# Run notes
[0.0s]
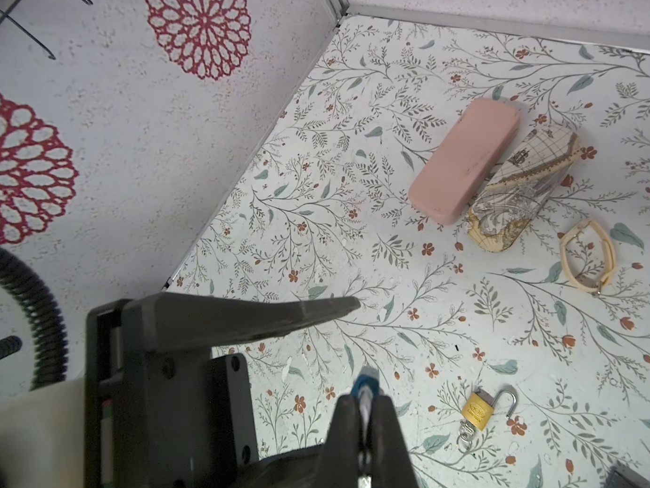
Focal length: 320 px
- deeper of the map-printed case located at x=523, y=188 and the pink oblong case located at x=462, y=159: The pink oblong case.
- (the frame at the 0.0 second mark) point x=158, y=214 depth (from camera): 649 millimeters.
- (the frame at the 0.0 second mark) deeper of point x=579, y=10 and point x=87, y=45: Point x=87, y=45.
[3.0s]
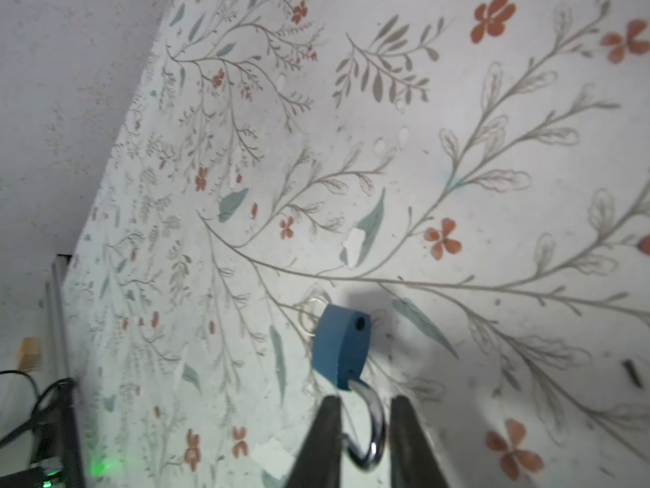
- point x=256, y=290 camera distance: 180 millimeters.
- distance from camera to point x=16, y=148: 432 millimeters.
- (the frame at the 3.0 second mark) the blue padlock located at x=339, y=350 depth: 104 millimeters.
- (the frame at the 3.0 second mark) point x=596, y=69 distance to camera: 84 millimeters.
